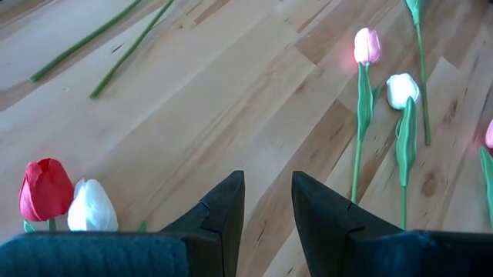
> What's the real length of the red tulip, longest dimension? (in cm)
4.6
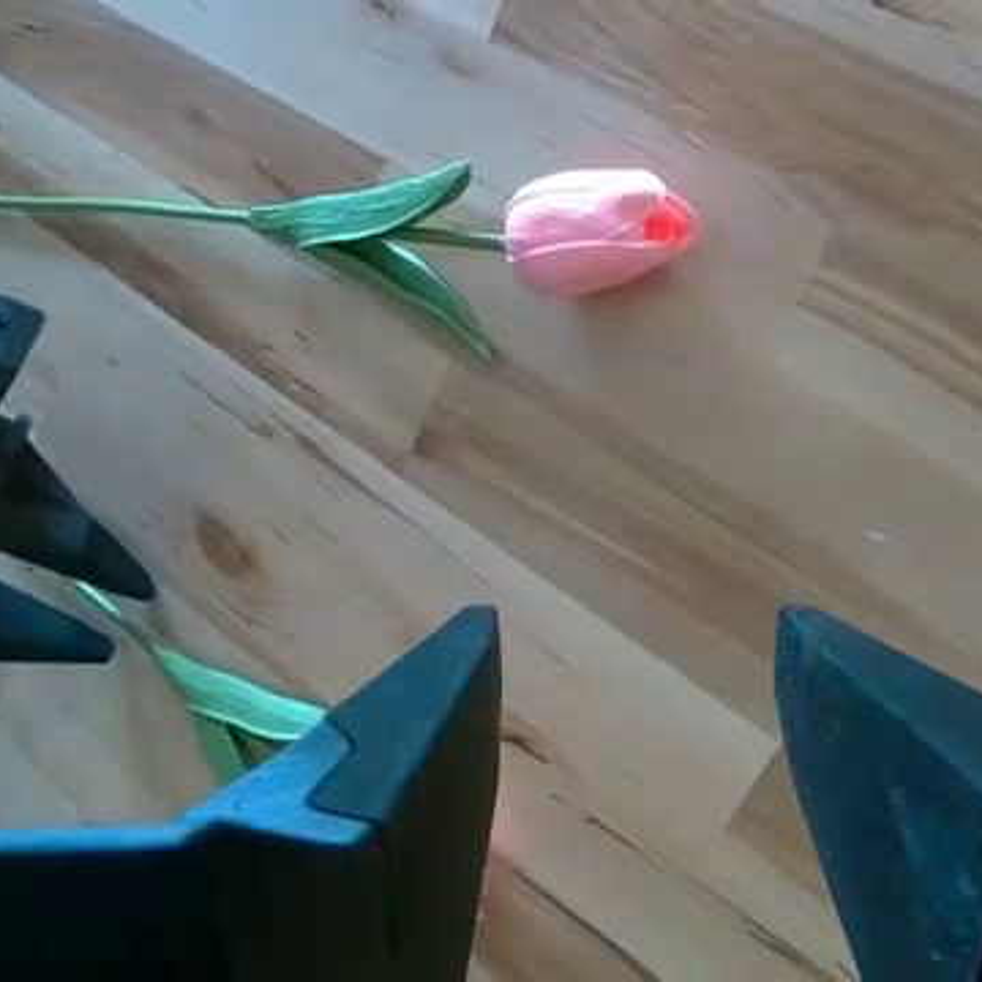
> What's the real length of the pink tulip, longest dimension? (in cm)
5.1
